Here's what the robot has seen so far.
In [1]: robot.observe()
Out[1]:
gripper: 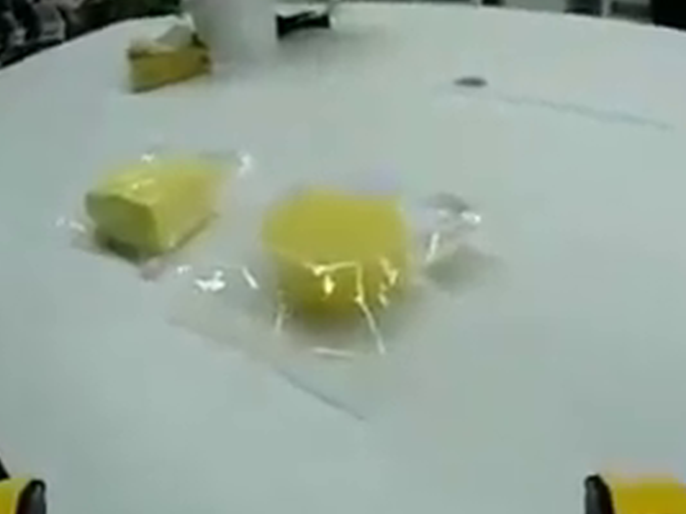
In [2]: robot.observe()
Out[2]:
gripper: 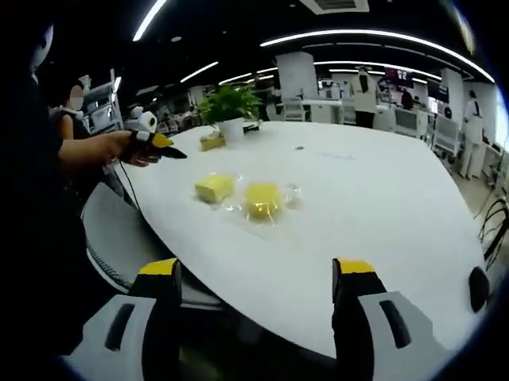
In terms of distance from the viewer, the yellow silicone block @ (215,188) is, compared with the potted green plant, closer.
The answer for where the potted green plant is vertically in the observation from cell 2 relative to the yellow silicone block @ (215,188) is up.
